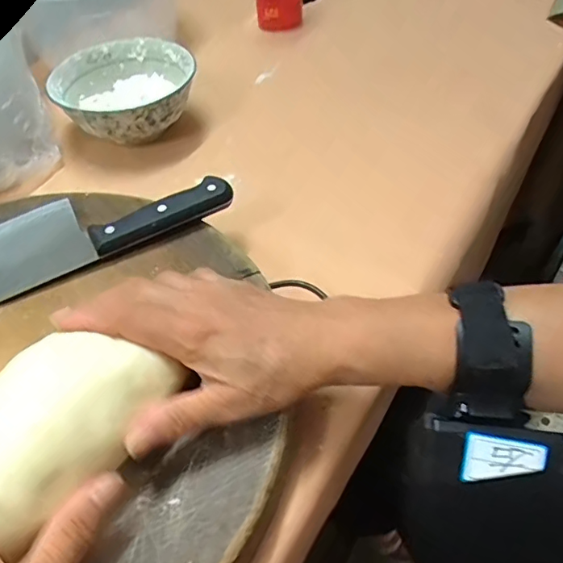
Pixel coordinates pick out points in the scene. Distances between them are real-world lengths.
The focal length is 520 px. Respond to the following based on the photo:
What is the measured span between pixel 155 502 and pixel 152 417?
1.89 inches

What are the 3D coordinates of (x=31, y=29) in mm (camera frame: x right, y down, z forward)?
(-316, -319, 657)

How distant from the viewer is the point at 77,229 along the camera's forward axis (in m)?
0.398

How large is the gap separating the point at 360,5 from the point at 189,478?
0.732 m

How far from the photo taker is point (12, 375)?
0.254m

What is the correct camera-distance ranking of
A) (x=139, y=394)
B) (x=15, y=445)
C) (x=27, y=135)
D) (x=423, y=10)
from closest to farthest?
(x=15, y=445), (x=139, y=394), (x=27, y=135), (x=423, y=10)

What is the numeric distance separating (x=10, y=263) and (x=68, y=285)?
53 millimetres

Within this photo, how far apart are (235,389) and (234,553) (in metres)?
0.078

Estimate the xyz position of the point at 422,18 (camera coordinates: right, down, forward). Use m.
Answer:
(0.194, -0.363, 0.717)

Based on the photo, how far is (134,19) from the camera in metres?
0.718

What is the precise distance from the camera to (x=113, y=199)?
43.4cm

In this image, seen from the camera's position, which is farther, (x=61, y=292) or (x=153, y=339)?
(x=61, y=292)

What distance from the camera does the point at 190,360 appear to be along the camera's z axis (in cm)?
27.3

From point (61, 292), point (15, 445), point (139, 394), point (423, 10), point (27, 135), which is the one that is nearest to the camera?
point (15, 445)

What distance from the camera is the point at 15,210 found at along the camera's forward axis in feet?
1.404

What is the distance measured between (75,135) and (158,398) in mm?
398

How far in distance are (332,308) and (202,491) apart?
0.118m

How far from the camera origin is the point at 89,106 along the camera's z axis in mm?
559

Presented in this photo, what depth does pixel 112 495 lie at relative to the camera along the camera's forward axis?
24.1 centimetres

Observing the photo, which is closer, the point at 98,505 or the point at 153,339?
the point at 98,505

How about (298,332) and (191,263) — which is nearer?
(298,332)

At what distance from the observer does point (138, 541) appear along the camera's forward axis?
0.256m

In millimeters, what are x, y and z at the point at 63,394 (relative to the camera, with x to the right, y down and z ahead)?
(-106, 54, 252)
